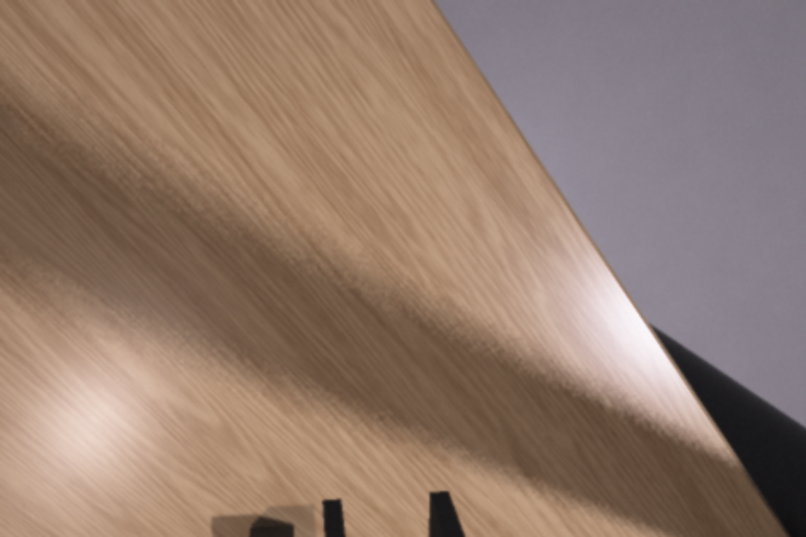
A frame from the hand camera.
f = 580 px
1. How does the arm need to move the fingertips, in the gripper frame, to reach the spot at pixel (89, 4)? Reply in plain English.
In the tool frame, the spot at pixel (89, 4) is offset from the fingertips by 0.088 m left, 0.106 m up and 0.140 m forward.
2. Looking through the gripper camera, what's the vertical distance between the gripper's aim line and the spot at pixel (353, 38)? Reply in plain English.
The vertical component of the spot at pixel (353, 38)'s offset from the gripper axis, in the wrist image, is 0.096 m up.
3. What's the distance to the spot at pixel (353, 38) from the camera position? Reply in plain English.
The estimated depth of the spot at pixel (353, 38) from the camera is 0.212 m.
